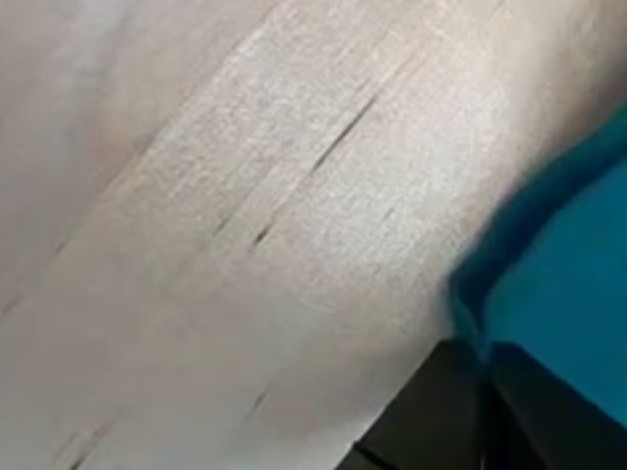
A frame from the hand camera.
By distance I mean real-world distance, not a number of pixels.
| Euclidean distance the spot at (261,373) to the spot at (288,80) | 33 mm |
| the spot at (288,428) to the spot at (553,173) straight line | 49 mm |
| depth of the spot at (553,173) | 115 mm |
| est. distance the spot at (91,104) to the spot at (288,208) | 24 mm |
